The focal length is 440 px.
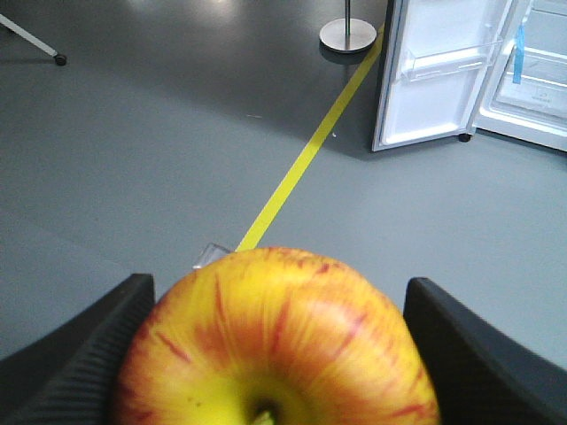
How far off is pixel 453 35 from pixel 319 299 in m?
1.365

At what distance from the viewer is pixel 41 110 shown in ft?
6.530

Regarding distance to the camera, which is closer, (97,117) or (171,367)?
(171,367)

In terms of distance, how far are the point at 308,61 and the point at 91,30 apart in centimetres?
123.8

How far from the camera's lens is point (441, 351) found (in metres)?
0.095

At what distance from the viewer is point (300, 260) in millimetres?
98

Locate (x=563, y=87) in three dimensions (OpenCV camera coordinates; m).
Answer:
(0.927, -0.369, 1.448)

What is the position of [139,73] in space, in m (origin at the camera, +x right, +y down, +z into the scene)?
(-0.680, -0.600, 2.103)

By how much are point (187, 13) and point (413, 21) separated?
63.27 inches

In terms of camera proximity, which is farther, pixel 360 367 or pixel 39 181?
pixel 39 181

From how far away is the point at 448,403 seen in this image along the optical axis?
9.1cm

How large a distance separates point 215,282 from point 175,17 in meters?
2.589

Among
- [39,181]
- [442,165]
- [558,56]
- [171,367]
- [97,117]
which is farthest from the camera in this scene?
[97,117]

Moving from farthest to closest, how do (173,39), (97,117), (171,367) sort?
(173,39) > (97,117) > (171,367)

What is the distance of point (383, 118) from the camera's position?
4.798 ft

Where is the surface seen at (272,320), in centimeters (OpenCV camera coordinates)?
(-0.2, 2.4, 8.8)

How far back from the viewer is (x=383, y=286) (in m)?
1.321

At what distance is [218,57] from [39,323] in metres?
1.395

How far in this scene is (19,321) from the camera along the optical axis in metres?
1.340

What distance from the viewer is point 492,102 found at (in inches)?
63.48

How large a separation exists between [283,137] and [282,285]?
1.675 metres

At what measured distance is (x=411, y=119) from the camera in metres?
1.510
